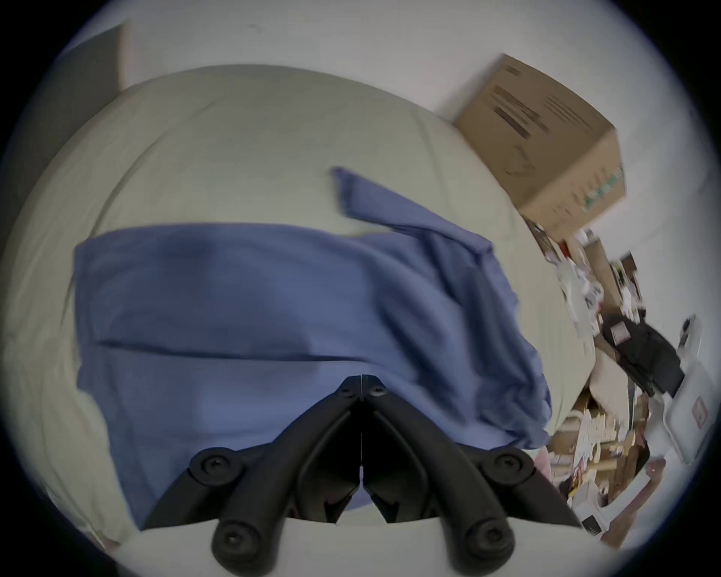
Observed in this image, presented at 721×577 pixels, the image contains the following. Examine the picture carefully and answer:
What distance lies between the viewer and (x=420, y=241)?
0.252 meters

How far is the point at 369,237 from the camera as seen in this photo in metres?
0.223

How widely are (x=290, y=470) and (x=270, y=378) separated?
0.348ft

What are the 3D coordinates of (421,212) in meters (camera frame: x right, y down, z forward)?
(0.080, -0.103, 0.266)

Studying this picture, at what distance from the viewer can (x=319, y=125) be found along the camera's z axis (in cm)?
29.6

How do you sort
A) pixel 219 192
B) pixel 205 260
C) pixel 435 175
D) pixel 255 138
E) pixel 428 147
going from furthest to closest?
pixel 428 147 > pixel 435 175 > pixel 255 138 > pixel 219 192 > pixel 205 260

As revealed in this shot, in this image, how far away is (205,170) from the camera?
7.16 inches

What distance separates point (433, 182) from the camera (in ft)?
1.136

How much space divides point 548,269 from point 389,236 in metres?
0.580

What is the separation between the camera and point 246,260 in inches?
6.19

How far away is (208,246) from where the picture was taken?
14.8 centimetres

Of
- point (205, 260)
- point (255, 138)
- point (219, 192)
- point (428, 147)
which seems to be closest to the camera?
point (205, 260)

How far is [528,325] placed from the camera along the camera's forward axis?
304 millimetres

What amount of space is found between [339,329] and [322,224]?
0.110 m

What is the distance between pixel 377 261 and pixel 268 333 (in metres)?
0.113

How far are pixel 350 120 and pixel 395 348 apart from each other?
0.431 meters

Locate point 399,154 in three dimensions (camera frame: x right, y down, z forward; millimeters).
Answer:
(72, -255, 347)

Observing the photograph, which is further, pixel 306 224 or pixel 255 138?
pixel 255 138

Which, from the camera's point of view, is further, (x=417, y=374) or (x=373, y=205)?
(x=373, y=205)

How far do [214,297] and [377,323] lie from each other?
138mm

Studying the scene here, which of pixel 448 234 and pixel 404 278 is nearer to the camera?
pixel 404 278

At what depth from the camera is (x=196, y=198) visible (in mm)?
166

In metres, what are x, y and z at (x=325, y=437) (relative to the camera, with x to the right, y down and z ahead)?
(-0.012, 0.051, 0.062)
